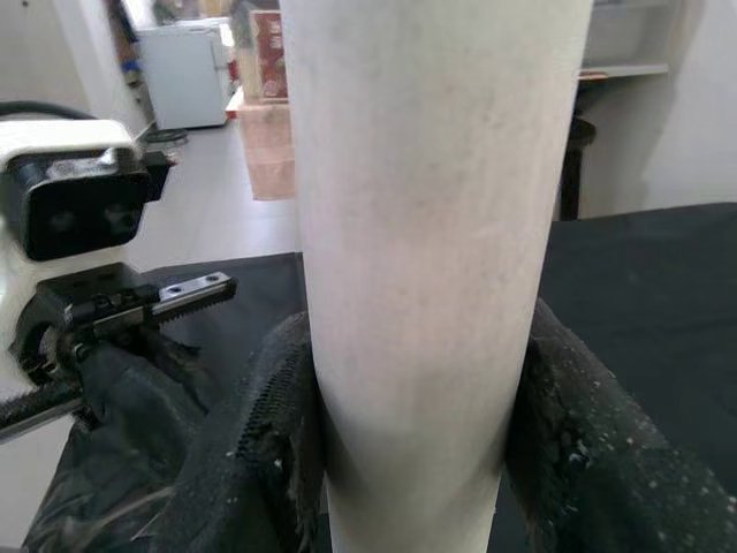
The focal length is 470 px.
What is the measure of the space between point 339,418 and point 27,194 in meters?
0.161

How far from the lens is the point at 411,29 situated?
0.049 metres

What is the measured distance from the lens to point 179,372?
0.633 feet

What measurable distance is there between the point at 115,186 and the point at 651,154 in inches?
36.30

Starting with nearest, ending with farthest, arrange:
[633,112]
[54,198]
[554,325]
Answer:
[554,325]
[54,198]
[633,112]

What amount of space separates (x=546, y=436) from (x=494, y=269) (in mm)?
26

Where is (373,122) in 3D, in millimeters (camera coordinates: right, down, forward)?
(0, -17, 52)

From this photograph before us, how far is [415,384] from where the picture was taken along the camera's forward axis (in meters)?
0.061

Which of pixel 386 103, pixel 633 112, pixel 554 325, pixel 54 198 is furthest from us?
pixel 633 112

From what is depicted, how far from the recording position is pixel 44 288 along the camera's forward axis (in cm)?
18.9

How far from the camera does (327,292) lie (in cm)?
6.1

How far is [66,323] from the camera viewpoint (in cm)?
18.0

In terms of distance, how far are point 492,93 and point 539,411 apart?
4.3 cm

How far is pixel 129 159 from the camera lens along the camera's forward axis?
191mm

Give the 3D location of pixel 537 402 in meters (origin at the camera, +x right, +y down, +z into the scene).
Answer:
(0.024, 0.019, 0.066)

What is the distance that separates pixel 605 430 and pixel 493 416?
0.015 m

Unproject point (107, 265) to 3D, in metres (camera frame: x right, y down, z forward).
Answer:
(-0.121, -0.004, 0.211)

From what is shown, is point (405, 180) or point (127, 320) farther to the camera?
point (127, 320)

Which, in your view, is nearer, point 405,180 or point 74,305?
point 405,180

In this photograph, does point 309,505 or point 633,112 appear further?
point 633,112

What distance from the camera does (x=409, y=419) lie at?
6.4 centimetres

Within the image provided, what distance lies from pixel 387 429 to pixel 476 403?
1.3 cm

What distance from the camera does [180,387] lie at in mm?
175
